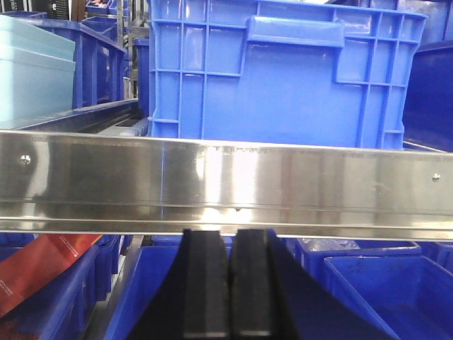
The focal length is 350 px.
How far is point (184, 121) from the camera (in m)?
0.393
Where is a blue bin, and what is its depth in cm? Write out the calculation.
Position in the image: (283, 78)
Endpoints: (149, 64), (408, 78)
Apparent size = sqrt((408 - 149)**2 + (78 - 64)**2) = 259 px
Real size ~ 30.0 cm
Distance from the camera = focal length * real size / apparent size = 350 * 30.0 / 259 = 40.5 cm
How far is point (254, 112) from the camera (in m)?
0.401
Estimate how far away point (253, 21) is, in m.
0.365
